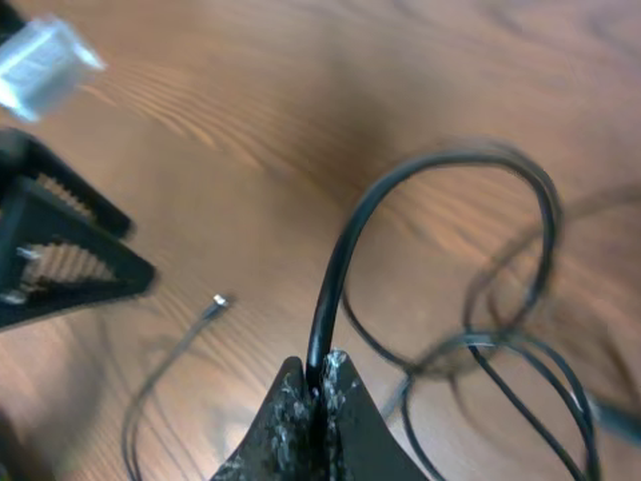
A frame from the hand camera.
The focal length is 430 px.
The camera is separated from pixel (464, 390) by 0.309 meters.
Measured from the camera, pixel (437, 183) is 0.378 meters away.
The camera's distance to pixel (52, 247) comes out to 0.184 meters.
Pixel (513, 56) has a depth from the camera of 0.398 meters.
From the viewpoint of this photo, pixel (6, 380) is 0.478 meters away.
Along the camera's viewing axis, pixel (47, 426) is 0.432 meters out.
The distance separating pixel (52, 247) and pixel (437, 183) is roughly 0.296 meters.
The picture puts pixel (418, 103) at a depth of 0.416 meters.
